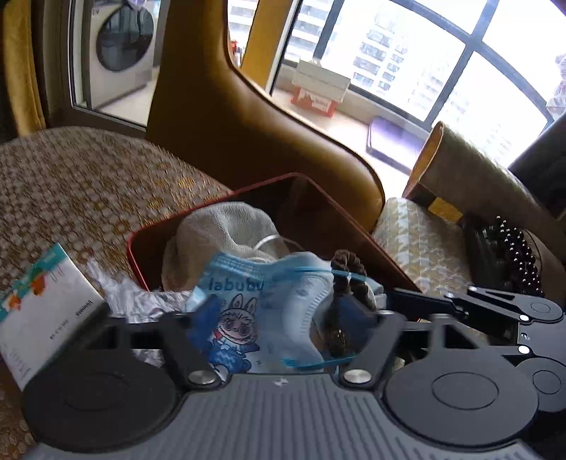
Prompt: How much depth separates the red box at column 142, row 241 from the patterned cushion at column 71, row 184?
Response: 7.4 centimeters

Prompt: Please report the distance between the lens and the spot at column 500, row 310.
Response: 12.3 centimeters

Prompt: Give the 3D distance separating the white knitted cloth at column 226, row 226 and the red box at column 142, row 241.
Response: 6.3 centimeters

